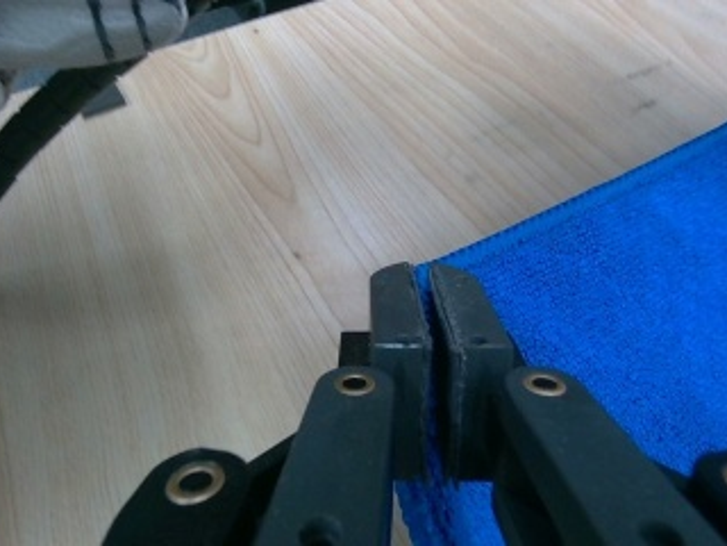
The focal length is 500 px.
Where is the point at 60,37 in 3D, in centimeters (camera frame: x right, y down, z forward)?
(-4.6, -3.6, 7.6)

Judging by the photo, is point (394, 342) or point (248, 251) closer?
point (394, 342)

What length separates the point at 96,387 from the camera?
163 millimetres

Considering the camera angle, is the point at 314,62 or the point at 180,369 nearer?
the point at 180,369

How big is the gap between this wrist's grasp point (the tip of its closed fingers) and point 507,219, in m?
0.100

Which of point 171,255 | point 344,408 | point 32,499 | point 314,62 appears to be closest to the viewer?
point 344,408

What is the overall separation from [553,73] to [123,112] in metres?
0.215

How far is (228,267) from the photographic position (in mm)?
188

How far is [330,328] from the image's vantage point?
0.564ft

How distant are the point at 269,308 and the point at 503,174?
0.114 metres

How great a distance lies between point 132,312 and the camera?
7.02 inches

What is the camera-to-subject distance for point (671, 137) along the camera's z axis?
0.221 m

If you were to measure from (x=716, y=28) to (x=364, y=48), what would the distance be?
19.8 centimetres

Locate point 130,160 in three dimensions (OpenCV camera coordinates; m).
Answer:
(-0.104, -0.051, 0.223)

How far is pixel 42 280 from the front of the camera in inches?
7.38

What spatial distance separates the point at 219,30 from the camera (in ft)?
0.926

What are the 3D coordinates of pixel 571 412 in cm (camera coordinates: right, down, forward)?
(2.7, 1.8, 6.3)

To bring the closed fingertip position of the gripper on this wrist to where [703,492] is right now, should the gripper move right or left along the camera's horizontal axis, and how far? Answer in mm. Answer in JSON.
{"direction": "right", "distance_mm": 27}

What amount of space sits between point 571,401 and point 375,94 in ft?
0.686

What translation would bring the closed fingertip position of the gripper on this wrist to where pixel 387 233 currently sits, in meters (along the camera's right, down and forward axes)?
(-0.002, -0.022, 0.083)

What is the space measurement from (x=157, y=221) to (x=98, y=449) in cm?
9.0

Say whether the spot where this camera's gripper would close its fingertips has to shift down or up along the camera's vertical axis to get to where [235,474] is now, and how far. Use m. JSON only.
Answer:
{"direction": "down", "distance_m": 0.017}

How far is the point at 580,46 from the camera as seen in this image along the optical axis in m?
0.263

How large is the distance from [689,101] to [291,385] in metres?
0.230

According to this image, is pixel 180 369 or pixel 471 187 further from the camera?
pixel 471 187

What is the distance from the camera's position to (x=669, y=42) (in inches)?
10.35

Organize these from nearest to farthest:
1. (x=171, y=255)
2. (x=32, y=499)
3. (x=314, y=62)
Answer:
(x=32, y=499) → (x=171, y=255) → (x=314, y=62)
